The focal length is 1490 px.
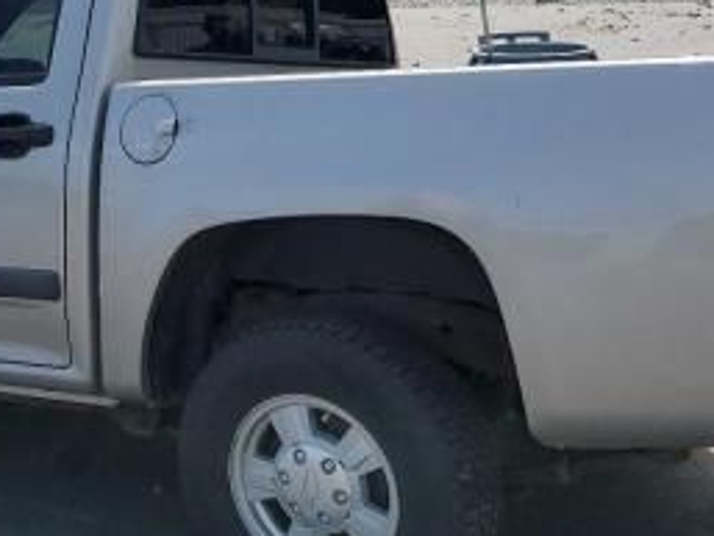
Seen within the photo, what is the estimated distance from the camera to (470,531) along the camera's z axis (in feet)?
11.7

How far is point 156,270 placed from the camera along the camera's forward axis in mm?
3814

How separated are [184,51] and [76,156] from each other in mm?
576

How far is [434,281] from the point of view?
373 centimetres

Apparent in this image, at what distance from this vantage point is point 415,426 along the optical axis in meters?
3.54

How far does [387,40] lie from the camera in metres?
5.59

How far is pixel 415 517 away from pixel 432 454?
162mm

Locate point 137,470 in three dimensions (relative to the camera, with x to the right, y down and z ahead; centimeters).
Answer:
(-74, 69, 500)

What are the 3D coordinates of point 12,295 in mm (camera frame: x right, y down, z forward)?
(-957, 78, 4062)

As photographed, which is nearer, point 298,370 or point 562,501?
point 298,370

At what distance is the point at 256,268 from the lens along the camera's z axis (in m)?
3.94

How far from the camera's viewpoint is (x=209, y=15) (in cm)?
445

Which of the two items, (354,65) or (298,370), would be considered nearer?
(298,370)

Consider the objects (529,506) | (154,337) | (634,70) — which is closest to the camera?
(634,70)

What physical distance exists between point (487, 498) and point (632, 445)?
360mm

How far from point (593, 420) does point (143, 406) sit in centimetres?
127

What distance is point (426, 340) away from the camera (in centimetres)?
378

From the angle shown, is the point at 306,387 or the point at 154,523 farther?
the point at 154,523

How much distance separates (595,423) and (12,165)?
1.70 metres

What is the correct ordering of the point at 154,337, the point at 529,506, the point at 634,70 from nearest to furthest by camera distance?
the point at 634,70 < the point at 154,337 < the point at 529,506

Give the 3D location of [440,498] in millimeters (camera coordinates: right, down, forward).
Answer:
(192, 540, 3536)

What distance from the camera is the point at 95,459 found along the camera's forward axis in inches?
200

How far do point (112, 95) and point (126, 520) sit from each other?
4.63 ft
